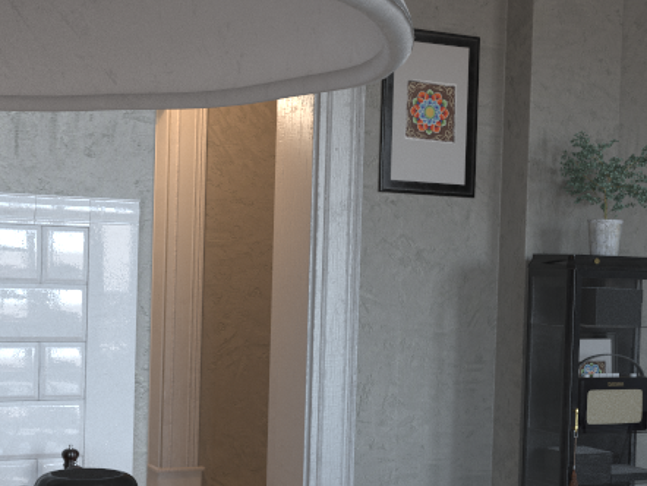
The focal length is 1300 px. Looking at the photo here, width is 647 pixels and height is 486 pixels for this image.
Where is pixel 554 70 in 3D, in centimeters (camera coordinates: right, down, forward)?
(96, -72, 542)

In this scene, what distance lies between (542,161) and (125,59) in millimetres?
4944

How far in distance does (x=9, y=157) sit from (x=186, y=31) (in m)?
2.23

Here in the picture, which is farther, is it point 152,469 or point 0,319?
point 152,469

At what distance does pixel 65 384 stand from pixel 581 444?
2785 millimetres

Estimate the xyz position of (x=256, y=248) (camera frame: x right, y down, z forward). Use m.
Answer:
(-0.36, 0.03, 7.00)

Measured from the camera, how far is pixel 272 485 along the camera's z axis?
5.41 metres

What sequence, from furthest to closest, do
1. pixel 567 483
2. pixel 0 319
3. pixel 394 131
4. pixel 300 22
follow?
pixel 394 131, pixel 567 483, pixel 0 319, pixel 300 22

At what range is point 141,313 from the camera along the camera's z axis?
9.19ft

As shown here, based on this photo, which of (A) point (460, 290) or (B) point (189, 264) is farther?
(B) point (189, 264)

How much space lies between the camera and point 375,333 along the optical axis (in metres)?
5.27

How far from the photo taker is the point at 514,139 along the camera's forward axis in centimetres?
546

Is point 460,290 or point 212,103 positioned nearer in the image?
point 212,103

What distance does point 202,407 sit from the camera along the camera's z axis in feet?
22.5

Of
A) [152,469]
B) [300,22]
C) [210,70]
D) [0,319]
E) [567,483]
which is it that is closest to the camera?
[300,22]

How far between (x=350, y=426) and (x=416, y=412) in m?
0.32

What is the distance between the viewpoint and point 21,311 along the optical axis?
265 cm

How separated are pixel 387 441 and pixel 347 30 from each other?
4.94 m

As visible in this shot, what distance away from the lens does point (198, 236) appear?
685cm

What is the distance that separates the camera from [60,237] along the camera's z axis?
269cm

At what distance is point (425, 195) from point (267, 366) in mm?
2000

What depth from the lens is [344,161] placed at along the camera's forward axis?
5.20 meters

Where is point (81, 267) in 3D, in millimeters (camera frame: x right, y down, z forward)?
(-498, 51, 2704)
